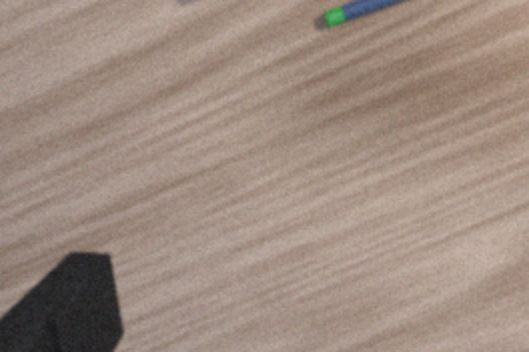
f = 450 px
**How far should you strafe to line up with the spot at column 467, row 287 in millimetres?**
88 to the right

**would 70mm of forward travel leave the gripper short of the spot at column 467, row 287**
yes

